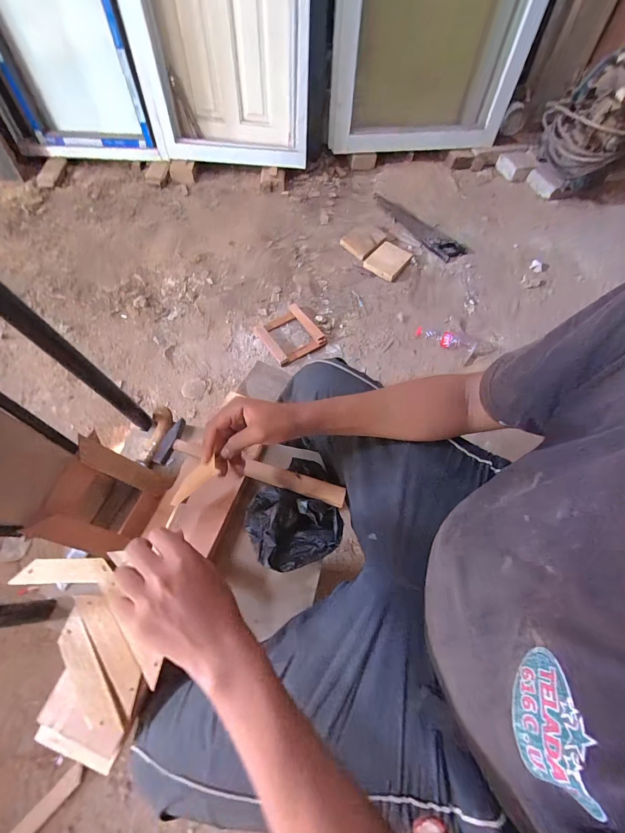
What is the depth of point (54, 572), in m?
0.532
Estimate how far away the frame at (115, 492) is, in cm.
54.1
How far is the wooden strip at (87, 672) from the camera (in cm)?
43.7
